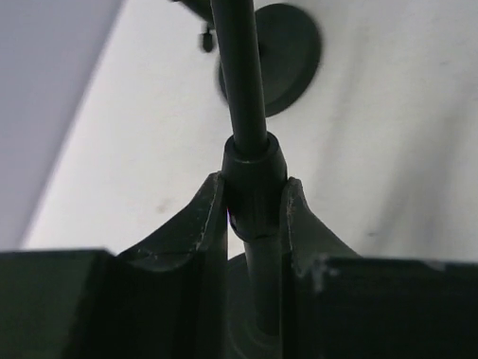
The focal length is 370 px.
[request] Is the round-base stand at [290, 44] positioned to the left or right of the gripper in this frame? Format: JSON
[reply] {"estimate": "right"}
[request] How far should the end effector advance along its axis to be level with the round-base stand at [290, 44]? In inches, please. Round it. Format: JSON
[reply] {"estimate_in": 8}
